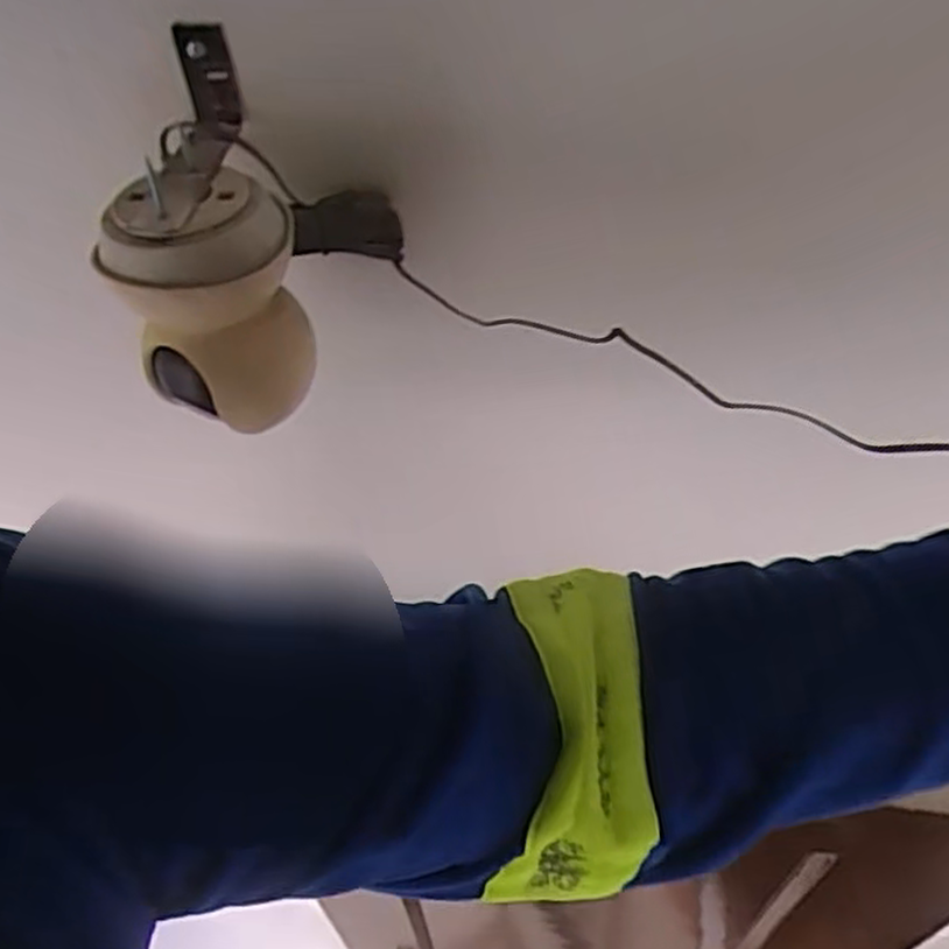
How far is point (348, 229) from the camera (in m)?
0.394
